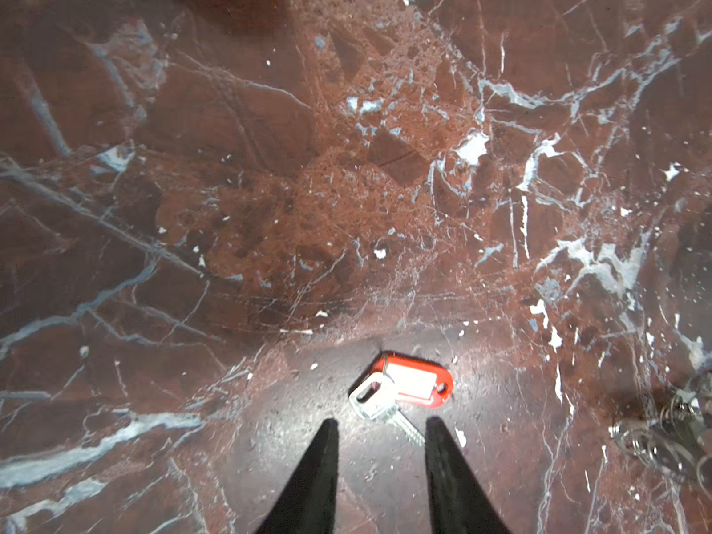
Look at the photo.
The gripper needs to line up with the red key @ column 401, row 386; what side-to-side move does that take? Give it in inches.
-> right: 0.5 inches
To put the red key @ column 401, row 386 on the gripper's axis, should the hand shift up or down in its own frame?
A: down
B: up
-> A: down
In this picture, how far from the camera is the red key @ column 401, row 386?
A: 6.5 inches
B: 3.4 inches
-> A: 6.5 inches
